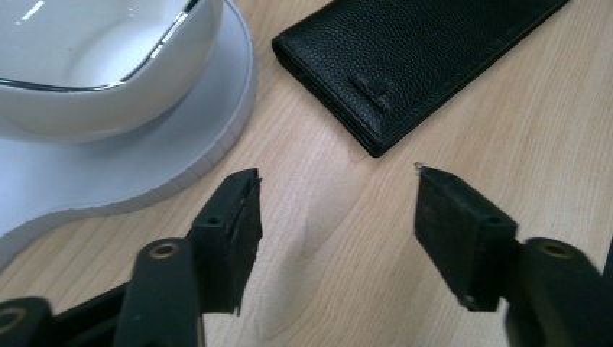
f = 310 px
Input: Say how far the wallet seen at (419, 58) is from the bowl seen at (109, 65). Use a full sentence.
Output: As the crow flies, the wallet seen at (419, 58) to the bowl seen at (109, 65) is 179 millimeters.
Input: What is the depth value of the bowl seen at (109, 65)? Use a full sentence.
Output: The camera depth at the bowl seen at (109, 65) is 180 millimeters.
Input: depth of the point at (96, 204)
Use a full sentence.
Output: The point at (96, 204) has a depth from the camera of 155 millimeters.
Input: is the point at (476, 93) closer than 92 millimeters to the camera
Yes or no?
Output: No
